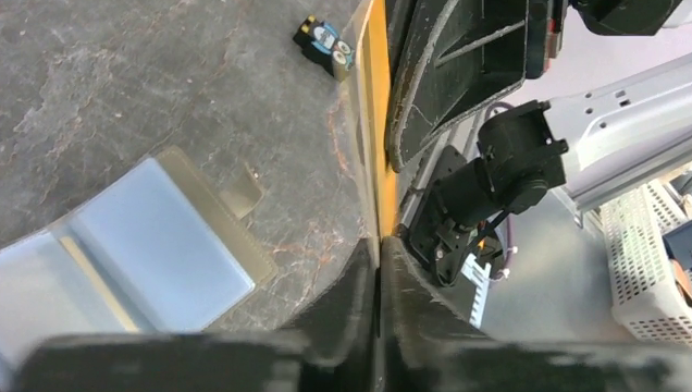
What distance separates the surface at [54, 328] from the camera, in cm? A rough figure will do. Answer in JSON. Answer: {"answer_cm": 25}
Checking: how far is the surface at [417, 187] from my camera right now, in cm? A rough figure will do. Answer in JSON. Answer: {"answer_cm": 52}
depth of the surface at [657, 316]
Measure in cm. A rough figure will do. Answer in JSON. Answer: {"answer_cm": 62}
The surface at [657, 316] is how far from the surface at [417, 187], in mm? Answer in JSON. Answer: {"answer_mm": 405}
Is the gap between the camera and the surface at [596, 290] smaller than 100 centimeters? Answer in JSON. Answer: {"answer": true}
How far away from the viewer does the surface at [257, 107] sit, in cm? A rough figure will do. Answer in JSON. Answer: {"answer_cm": 42}
